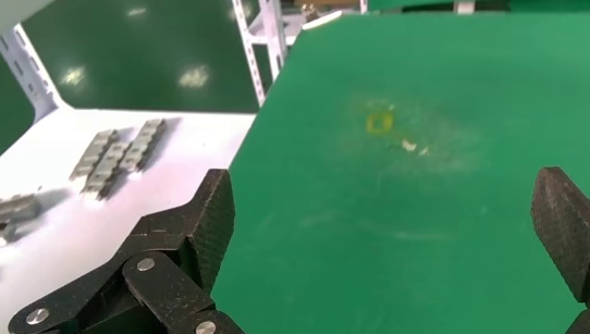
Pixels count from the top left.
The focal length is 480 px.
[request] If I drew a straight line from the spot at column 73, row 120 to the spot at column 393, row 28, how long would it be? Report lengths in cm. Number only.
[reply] 67.8
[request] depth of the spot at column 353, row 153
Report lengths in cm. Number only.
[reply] 59.9
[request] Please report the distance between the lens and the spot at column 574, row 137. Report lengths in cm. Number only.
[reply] 56.4
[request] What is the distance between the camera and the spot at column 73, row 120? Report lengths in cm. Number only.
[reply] 102.7
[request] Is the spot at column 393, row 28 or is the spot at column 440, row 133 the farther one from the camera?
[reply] spot at column 393, row 28
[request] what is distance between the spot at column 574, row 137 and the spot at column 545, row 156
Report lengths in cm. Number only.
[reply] 5.5
